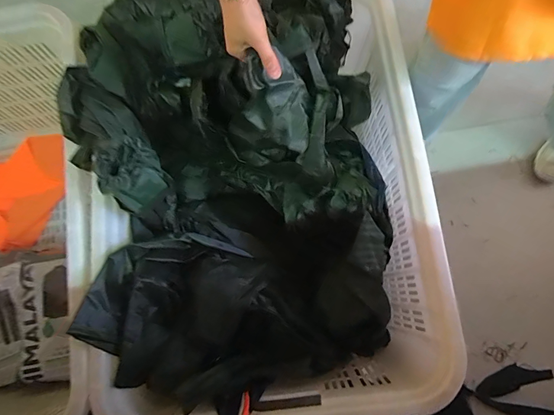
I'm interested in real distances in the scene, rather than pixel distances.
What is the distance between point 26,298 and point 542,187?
1.34 meters

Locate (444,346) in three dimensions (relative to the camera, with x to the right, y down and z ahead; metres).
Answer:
(0.267, 0.221, 0.555)

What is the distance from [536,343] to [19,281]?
128.0 centimetres

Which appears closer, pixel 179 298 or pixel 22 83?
pixel 179 298

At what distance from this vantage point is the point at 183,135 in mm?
789

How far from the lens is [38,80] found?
86.5 cm

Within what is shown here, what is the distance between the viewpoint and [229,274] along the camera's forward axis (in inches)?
27.05

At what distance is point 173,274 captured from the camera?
66.7 centimetres

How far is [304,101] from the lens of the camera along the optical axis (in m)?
0.59

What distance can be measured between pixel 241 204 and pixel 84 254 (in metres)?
0.40

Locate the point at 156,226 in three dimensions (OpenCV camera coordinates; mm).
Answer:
(-251, 39, 754)

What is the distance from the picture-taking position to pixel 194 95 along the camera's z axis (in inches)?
24.28

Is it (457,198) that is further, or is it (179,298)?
(457,198)

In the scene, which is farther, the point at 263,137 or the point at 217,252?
the point at 217,252

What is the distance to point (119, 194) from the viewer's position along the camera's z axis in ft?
1.89

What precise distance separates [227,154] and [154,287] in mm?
358

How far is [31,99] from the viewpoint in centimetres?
94.2

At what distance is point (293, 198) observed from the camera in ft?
2.44

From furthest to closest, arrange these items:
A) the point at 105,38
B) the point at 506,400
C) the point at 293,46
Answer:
1. the point at 506,400
2. the point at 105,38
3. the point at 293,46

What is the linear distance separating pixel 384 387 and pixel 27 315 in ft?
2.64

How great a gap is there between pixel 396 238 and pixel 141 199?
490 mm

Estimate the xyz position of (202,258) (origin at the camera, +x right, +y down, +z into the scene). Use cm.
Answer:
(-14.3, 9.8, 69.4)

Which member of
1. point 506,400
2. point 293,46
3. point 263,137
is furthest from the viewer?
point 506,400
